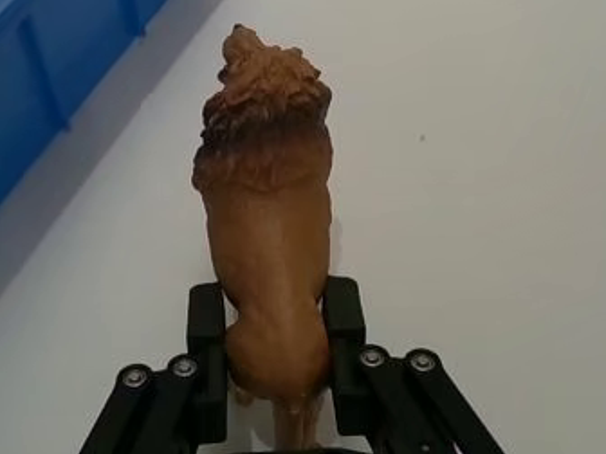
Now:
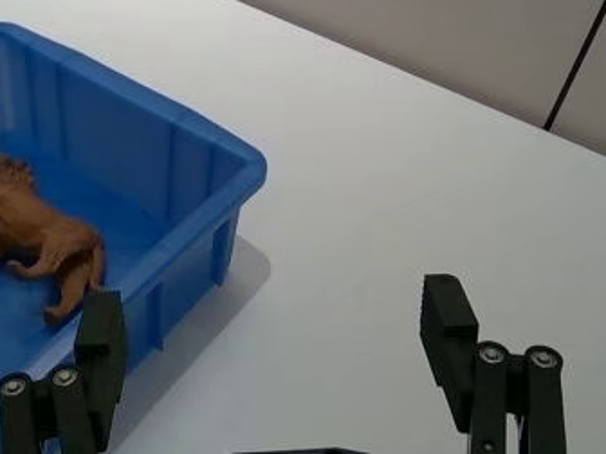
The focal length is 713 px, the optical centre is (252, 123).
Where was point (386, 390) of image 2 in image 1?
[422, 45]
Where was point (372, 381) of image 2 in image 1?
[403, 38]
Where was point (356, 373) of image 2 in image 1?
[383, 33]
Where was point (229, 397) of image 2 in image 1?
hidden
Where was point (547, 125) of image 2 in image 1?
out of view
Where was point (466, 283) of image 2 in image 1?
out of view
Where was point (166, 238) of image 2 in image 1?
out of view
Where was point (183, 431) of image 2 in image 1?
[185, 119]
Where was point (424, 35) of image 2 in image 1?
out of view
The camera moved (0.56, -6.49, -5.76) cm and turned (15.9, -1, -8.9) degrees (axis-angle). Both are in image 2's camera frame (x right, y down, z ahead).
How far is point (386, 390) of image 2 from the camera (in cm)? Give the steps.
Same point in image 1: (422, 45)
Lens distortion: small
Without the rotation = (422, 45) rotated by (-15.9, 1, 8.9) degrees = (432, 273)
Disparity in y = 273 − 390 = -117 px
Pixels from centre = 273 − 123 = 150 px
Depth = (focal length × move down − pixels from centre × move ahead) / disparity = (713 × (-6.49) − 150 × (-5.76)) / (-117) = (-4627.37 − (-864)) / (-117) = -3763.37 / (-117) = 32.2 cm
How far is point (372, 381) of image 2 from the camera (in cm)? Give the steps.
Same point in image 1: (403, 38)
Lens distortion: small
Without the rotation = (403, 38) rotated by (-15.9, 1, 8.9) degrees = (414, 262)
Disparity in y = 262 − 381 = -119 px
Pixels from centre = 262 − 123 = 139 px
Depth = (focal length × move down − pixels from centre × move ahead) / disparity = (713 × (-6.49) − 139 × (-5.76)) / (-119) = (-4627.37 − (-800.64)) / (-119) = -3826.73 / (-119) = 32.2 cm
